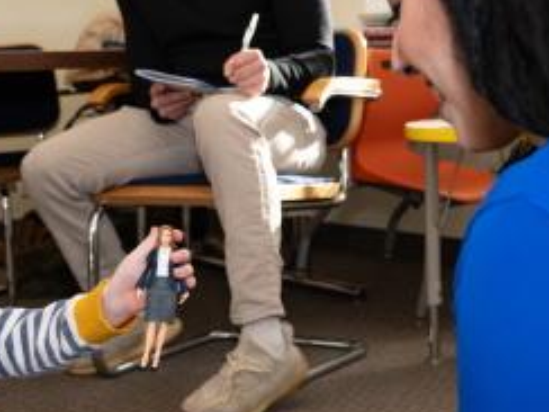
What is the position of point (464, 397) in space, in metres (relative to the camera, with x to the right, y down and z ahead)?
(0.10, 0.10, 0.64)

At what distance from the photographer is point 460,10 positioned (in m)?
0.66

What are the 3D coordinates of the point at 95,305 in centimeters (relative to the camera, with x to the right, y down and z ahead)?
(-21, 11, 133)

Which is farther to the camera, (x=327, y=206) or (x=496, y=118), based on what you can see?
(x=327, y=206)

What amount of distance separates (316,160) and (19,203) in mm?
2336

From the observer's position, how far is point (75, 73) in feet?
11.9

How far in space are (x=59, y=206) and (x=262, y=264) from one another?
1.86 ft

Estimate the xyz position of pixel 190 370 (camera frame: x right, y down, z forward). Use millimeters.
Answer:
(-200, 391, 2763)

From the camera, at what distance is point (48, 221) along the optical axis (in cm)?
274

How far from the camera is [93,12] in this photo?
4.88 m

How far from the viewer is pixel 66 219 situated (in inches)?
107

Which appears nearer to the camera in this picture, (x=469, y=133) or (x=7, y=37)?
(x=469, y=133)

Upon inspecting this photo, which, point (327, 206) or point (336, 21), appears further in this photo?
point (336, 21)

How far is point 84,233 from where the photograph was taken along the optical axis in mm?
2730

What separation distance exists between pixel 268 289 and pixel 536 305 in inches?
72.2

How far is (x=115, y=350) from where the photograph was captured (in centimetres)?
277

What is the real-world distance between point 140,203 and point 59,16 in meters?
2.36

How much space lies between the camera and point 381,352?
293cm

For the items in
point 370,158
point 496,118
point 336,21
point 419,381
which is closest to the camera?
point 496,118

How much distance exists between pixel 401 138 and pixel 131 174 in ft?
3.75

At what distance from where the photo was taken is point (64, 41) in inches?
190

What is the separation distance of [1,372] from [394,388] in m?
1.38

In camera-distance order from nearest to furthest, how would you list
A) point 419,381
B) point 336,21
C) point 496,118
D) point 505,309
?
point 505,309 → point 496,118 → point 419,381 → point 336,21
